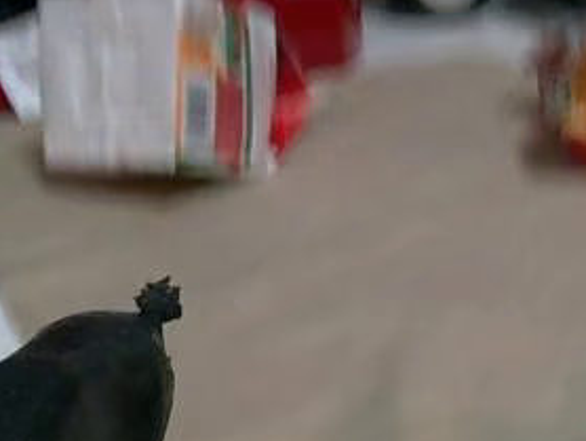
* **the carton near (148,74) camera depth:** 33.0 centimetres
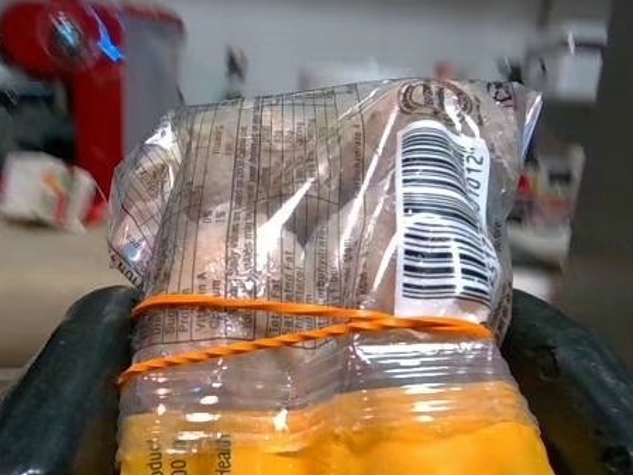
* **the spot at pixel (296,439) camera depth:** 6.7 centimetres
